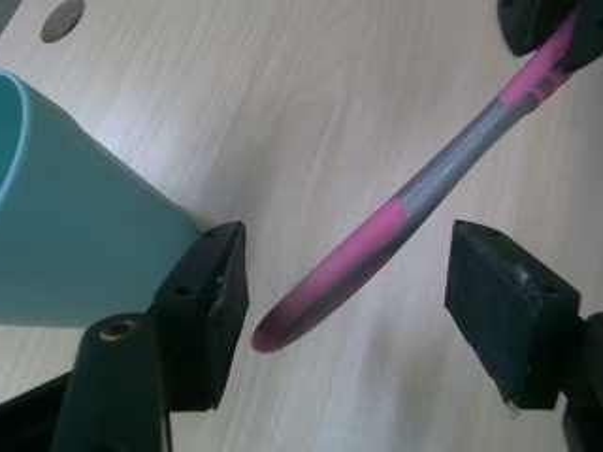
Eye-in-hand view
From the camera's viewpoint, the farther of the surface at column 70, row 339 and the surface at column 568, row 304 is the surface at column 70, row 339.
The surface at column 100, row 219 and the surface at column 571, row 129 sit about 7 in from each other.
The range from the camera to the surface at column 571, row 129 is 6 in.
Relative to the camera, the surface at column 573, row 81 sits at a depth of 7 in.
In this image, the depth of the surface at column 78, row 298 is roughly 6 in.
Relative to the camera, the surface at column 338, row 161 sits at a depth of 8 in.
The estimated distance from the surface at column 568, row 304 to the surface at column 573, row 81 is 6 in.
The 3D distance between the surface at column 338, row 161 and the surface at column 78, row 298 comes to 5 in.
